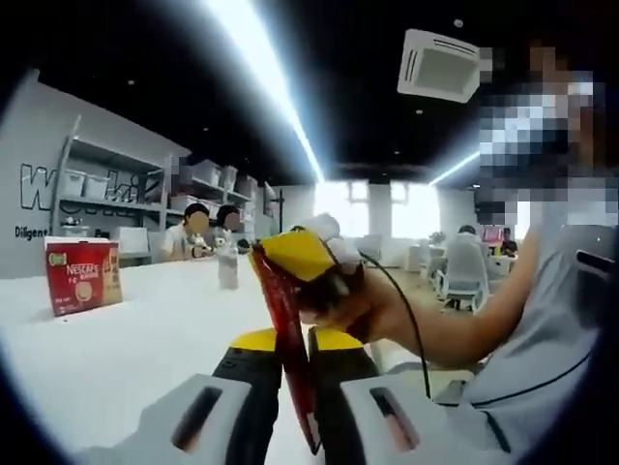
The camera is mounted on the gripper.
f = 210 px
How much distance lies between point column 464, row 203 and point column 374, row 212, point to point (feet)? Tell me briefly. Around 9.0 feet, point to point.
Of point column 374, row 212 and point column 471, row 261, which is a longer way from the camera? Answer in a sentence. The more distant is point column 374, row 212.
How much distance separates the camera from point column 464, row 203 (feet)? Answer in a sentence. The depth is 13.9 feet.
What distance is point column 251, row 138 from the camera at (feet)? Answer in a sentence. I'd estimate 10.8 feet.
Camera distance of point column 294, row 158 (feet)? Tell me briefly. Maybe 14.1 feet.
